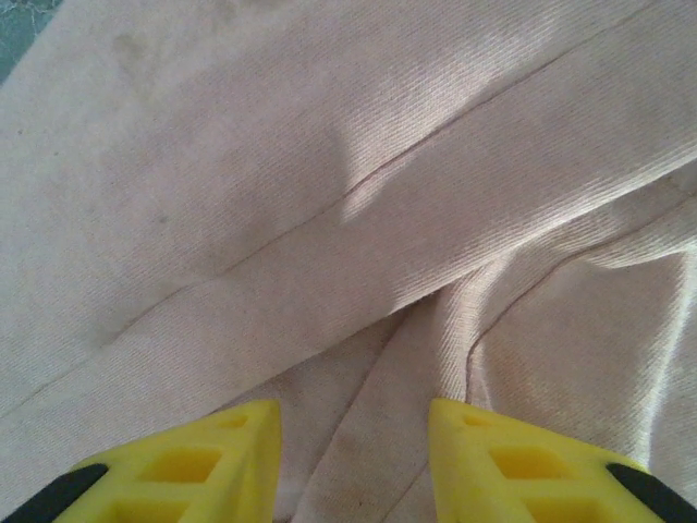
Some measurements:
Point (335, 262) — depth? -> 10.4 cm
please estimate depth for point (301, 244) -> 10.4 cm
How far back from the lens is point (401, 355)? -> 10.6 cm
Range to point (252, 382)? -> 11.6 cm
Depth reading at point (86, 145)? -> 11.3 cm
